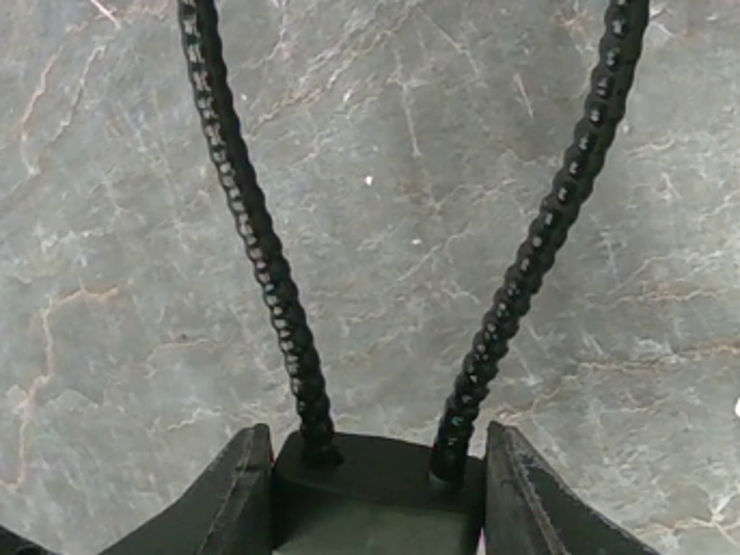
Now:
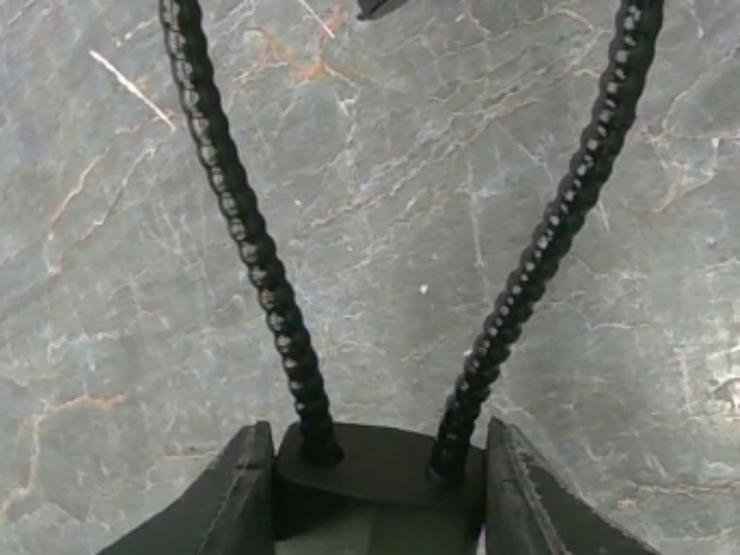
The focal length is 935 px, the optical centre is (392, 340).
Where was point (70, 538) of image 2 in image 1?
[91, 420]
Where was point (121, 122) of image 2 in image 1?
[69, 19]
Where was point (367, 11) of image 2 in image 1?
out of view
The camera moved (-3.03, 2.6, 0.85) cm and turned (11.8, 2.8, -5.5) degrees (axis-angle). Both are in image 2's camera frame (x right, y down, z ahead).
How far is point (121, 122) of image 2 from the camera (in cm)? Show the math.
In image 1: (69, 19)
Lens distortion: small
Without the rotation = (69, 19) rotated by (-11.8, -2.8, 5.5) degrees = (57, 189)
Disparity in y = 189 - 122 = 67 px
Pixels from centre = 189 - 340 = -151 px
Depth = (focal length · move down - pixels from centre · move ahead) / disparity = (935 · 2.6 - (-151) · 0.85) / 67 = (2431 - (-128.35)) / 67 = 2559.35 / 67 = 38.2 cm
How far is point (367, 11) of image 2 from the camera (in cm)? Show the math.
In image 1: out of view, so can't triangulate
Estimated depth ≈ 26.4 cm
